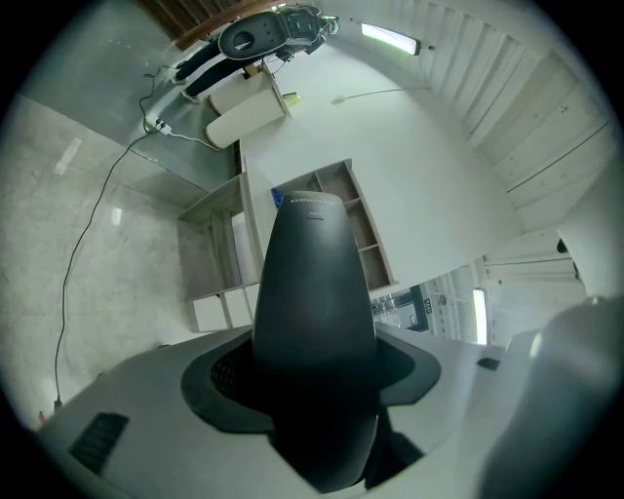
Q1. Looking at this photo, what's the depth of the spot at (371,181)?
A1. About 103.9 centimetres

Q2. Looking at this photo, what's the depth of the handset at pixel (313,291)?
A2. About 8.4 centimetres

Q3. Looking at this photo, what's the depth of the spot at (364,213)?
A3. About 90.5 centimetres

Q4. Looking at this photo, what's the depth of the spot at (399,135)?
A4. About 104.7 centimetres

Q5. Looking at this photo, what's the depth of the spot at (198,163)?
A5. About 91.3 centimetres

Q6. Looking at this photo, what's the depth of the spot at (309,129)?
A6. About 124.4 centimetres

